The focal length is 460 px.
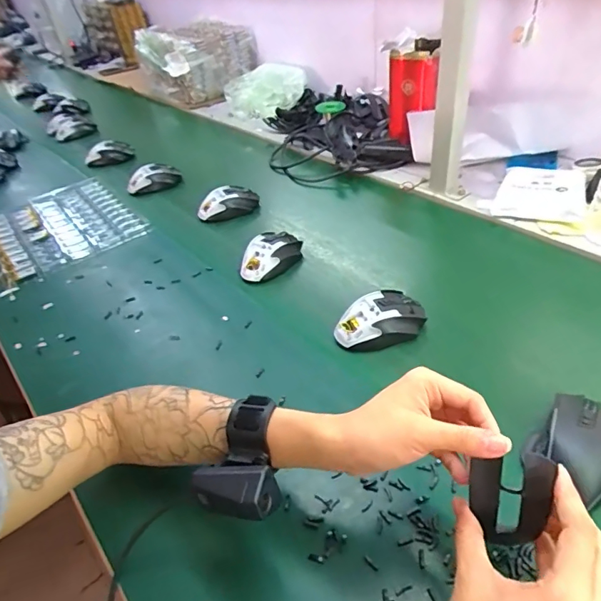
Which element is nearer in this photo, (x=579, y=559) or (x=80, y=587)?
(x=579, y=559)

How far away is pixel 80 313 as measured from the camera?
2.167 ft

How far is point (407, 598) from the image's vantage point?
0.352 metres

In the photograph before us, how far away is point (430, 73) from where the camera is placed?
0.856 metres

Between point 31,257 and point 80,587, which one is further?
point 80,587

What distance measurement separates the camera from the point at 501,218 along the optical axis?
2.440 ft

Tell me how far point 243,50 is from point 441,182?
2.885 feet

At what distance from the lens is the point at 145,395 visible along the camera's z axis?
41.4cm

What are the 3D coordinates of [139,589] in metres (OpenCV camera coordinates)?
(-0.131, 0.235, 0.375)

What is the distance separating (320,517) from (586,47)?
86.9cm

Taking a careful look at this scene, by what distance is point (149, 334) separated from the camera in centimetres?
61.6

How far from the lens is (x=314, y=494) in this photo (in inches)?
16.60

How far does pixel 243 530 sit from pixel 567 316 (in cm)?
56.2

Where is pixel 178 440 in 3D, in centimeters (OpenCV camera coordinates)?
(-10.2, 11.8, 38.9)

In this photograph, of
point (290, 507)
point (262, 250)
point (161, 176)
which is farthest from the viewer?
point (161, 176)

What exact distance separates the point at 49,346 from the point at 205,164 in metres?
0.718

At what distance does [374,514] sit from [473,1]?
0.684 meters

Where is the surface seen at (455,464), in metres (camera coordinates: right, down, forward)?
(0.114, 0.120, 0.338)

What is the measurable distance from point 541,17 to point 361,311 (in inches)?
25.71

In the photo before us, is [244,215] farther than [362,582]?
Yes

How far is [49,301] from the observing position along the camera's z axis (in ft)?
2.265

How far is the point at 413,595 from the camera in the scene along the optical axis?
0.353 meters

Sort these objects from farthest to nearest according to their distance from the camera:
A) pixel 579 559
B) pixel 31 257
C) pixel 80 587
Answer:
pixel 80 587 → pixel 31 257 → pixel 579 559
